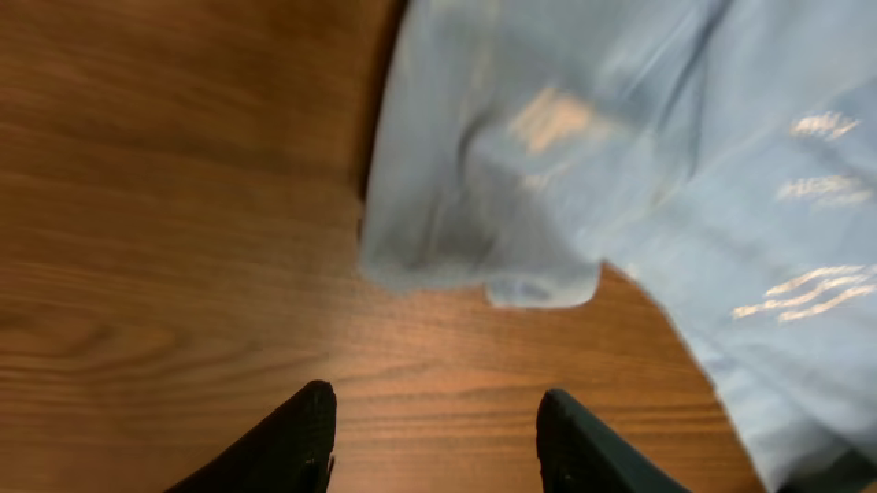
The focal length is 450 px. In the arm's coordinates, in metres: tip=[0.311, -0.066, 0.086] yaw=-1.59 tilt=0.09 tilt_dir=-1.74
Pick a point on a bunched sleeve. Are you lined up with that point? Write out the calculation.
Bunched sleeve: at (480, 247)
Where the gripper would land: (419, 229)
Error right in the picture: about 0.024 m
Error up in the picture: about -0.008 m
Picture right, in the arm's axes = (cos(yaw), sin(yaw)) = (cos(-1.59), sin(-1.59)) = (-0.019, -1.000)
Picture up, in the arm's axes = (-sin(yaw), cos(yaw)) = (1.000, -0.019)
Move = error right * picture right + error up * picture up = 0.024 * (-0.019, -1.000) + (-0.008) * (1.000, -0.019) = (-0.008, -0.024) m
Goal = tip + move = (0.311, -0.066) + (-0.008, -0.024) = (0.303, -0.090) m
Distance to move = sqrt((-0.008)^2 + (-0.024)^2) = 0.025 m
Lined up (within 0.02 m)? 0.025 >= 0.02, so no
